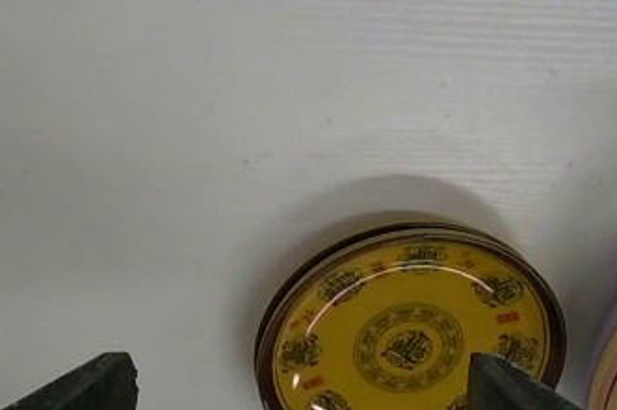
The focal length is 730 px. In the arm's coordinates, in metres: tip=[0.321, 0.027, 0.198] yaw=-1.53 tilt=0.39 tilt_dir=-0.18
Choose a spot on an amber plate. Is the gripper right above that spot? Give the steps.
Amber plate: at (370, 334)
Going straight down, the gripper lands at: (269, 116)
Error right in the picture ≈ 0.044 m
Error up in the picture ≈ -0.107 m
Picture right, in the arm's axes = (cos(yaw), sin(yaw)) = (cos(-1.53), sin(-1.53)) = (0.041, -0.999)
Picture up, in the arm's axes = (-sin(yaw), cos(yaw)) = (0.999, 0.041)
Move = error right × picture right + error up × picture up = 0.044 × (0.041, -0.999) + (-0.107) × (0.999, 0.041) = (-0.105, -0.048) m
Goal = tip + move = (0.321, 0.027) + (-0.105, -0.048) = (0.216, -0.021) m
Distance to move = √((-0.105)² + (-0.048)²) = 0.115 m
Lined up (within 0.02 m)? 0.115 ≥ 0.02, so no
